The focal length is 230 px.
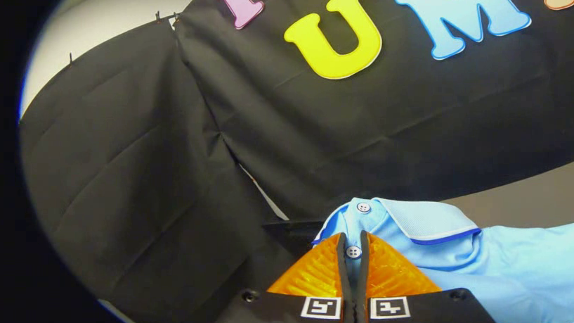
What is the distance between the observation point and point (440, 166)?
0.671 metres

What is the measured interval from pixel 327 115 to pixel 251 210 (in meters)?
0.539

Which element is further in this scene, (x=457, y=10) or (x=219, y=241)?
(x=219, y=241)

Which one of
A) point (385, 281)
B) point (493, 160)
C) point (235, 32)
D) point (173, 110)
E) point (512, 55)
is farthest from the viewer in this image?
point (173, 110)

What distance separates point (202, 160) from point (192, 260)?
473 millimetres

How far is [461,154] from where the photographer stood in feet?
1.997

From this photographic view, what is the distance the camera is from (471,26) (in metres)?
0.380

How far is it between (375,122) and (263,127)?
420 mm

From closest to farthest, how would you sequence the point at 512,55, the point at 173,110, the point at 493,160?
the point at 512,55
the point at 493,160
the point at 173,110

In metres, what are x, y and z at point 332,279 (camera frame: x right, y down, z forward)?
(0.017, 0.064, 0.095)

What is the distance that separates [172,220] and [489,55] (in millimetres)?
1268

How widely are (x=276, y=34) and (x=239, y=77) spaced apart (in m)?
0.239

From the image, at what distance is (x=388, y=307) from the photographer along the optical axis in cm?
6.1

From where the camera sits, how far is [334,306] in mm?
68

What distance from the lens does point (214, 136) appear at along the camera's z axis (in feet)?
3.129

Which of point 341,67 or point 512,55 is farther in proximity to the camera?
point 341,67

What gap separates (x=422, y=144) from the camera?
2.200 feet

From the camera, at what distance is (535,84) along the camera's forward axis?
332 millimetres

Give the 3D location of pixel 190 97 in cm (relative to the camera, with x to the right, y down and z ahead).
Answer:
(-45.3, -30.5, 94.0)

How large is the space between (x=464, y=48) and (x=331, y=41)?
0.427 m

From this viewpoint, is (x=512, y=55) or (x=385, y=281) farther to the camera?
(x=512, y=55)

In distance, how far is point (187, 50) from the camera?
928 millimetres

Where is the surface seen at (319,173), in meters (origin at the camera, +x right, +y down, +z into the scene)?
(0.124, 0.054, 0.892)
